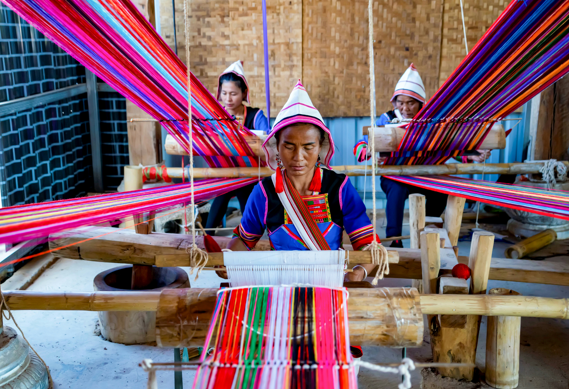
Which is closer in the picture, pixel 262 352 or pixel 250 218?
pixel 262 352

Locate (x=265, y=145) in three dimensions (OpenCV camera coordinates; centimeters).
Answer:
(-8, -20, 189)

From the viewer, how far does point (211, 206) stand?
352cm

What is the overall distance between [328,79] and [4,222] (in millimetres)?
3676

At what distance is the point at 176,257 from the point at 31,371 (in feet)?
3.23

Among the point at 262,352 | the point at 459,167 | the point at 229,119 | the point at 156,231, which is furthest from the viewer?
the point at 156,231

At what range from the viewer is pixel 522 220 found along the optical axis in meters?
3.98

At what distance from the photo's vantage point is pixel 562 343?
2.33 m

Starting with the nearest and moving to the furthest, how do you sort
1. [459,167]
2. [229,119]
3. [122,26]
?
1. [122,26]
2. [229,119]
3. [459,167]

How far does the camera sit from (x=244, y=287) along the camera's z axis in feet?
4.15

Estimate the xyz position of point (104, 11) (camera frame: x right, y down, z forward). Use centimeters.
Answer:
(-59, -60, 153)

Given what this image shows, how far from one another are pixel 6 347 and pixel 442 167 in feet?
7.94

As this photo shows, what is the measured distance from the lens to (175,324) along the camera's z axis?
1207 mm

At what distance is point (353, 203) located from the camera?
178cm

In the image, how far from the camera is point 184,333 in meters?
1.20

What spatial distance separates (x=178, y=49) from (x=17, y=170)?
1.94 meters

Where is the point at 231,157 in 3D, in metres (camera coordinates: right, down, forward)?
(-0.31, -0.22, 2.77)

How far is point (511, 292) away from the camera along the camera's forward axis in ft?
6.42

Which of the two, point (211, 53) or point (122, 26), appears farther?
point (211, 53)

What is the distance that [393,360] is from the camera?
2266mm

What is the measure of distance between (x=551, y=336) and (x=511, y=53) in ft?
4.79

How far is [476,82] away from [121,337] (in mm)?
2160
